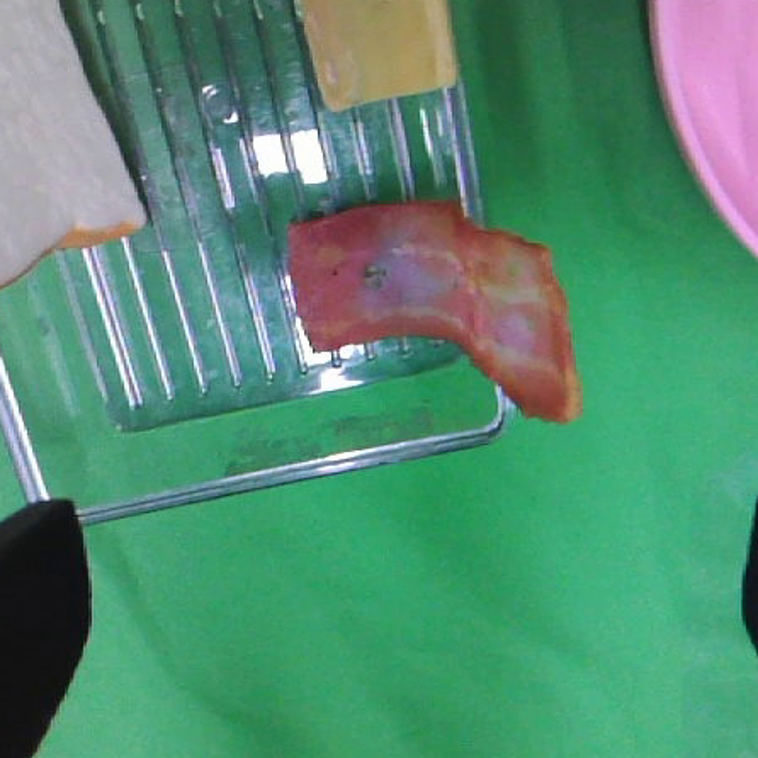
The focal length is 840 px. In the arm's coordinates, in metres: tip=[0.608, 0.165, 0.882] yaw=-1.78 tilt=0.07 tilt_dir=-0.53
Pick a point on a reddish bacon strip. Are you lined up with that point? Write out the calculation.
Reddish bacon strip: pixel (398, 269)
Going straight down, the gripper lands at: (399, 296)
Offset right in the image ≈ -0.001 m
Offset up in the image ≈ 0.009 m
Image right, in the arm's axes = (cos(yaw), sin(yaw)) = (cos(-1.78), sin(-1.78)) = (-0.208, -0.978)
Image up, in the arm's axes = (-sin(yaw), cos(yaw)) = (0.978, -0.208)
Move = offset right * image right + offset up * image up = -0.001 * (-0.208, -0.978) + 0.009 * (0.978, -0.208) = (0.009, -0.001) m
New position = tip + move = (0.608, 0.165) + (0.009, -0.001) = (0.617, 0.164) m
Distance to move = sqrt(0.009^2 + (-0.001)^2) = 0.009 m
Lined up (within 0.02 m)? 0.009 < 0.02, so yes
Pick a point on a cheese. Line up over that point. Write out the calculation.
Cheese: pixel (376, 17)
Going straight down, the gripper lands at: (399, 296)
Offset right in the image ≈ -0.008 m
Offset up in the image ≈ 0.080 m
Image right, in the arm's axes = (cos(yaw), sin(yaw)) = (cos(-1.78), sin(-1.78)) = (-0.208, -0.978)
Image up, in the arm's axes = (-sin(yaw), cos(yaw)) = (0.978, -0.208)
Move = offset right * image right + offset up * image up = -0.008 * (-0.208, -0.978) + 0.080 * (0.978, -0.208) = (0.080, -0.009) m
New position = tip + move = (0.608, 0.165) + (0.080, -0.009) = (0.688, 0.156) m
Distance to move = sqrt(0.080^2 + (-0.009)^2) = 0.081 m
Lined up before moving (within 0.02 m)? 0.081 >= 0.02, so no
